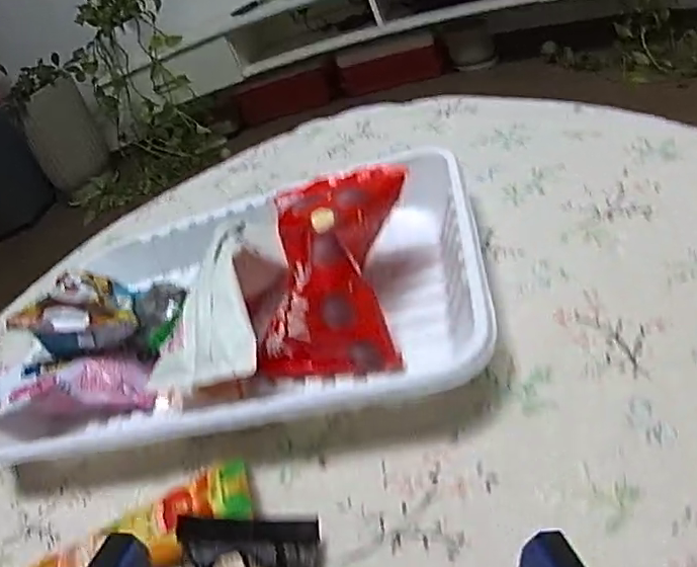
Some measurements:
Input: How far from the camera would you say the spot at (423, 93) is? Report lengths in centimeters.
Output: 197.3 centimeters
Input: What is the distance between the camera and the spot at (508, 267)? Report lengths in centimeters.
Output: 32.0 centimeters
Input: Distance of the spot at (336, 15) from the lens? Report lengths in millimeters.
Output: 2056 millimeters
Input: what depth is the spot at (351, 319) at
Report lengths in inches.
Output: 10.9 inches
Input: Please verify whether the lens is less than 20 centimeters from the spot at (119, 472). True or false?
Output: False
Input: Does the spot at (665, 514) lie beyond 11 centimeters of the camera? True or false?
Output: True
